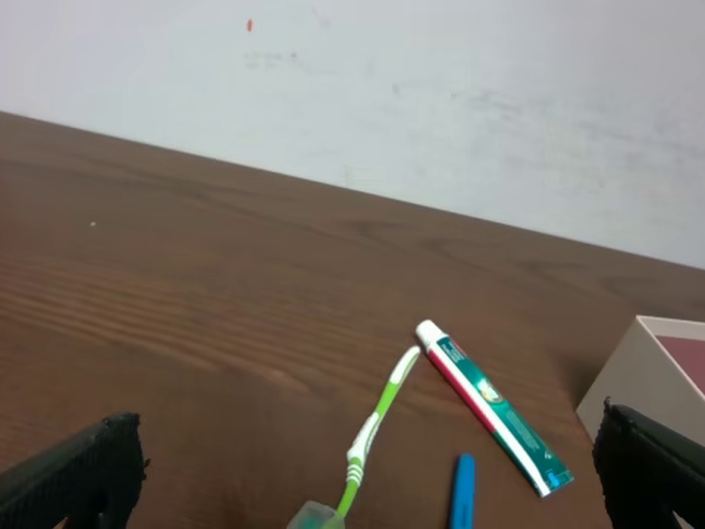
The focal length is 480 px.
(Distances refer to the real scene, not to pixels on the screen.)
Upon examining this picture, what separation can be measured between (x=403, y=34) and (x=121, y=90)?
1.171ft

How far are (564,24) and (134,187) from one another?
1.621 ft

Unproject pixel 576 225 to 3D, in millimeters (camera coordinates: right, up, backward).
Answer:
(289, 50, -608)

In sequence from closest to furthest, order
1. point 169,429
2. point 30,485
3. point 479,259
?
point 30,485 → point 169,429 → point 479,259

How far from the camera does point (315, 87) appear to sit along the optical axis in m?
0.569

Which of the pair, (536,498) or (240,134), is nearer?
(536,498)

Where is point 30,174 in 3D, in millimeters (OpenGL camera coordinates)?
(-340, 95, -505)

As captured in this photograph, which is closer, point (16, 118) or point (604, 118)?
point (604, 118)

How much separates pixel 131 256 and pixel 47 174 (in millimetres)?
190

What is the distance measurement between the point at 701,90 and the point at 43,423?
66.9 cm

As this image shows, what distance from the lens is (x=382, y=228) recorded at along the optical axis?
54.3cm

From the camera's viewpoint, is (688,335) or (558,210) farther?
(558,210)

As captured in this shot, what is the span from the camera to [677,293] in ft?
1.780

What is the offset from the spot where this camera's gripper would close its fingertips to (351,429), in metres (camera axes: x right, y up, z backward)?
(-0.001, -0.070, -0.205)

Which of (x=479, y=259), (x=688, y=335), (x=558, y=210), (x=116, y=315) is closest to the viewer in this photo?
(x=688, y=335)

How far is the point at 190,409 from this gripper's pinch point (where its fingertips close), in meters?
0.227

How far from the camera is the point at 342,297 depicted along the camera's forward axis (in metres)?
0.418

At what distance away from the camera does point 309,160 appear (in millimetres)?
614

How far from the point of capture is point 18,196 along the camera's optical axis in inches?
18.27

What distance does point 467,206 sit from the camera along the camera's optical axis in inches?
24.24

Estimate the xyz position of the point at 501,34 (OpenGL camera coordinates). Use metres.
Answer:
(0.162, 0.250, -0.513)

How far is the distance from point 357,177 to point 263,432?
398mm

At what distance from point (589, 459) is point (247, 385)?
233 millimetres

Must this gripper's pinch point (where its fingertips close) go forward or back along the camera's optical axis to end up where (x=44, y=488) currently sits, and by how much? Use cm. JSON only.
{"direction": "back", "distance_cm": 2.7}

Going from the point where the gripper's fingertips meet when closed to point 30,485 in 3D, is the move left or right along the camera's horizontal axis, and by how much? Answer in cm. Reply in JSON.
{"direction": "left", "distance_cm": 4.5}

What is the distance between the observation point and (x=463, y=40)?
1.712 feet

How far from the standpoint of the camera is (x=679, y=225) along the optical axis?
590 millimetres
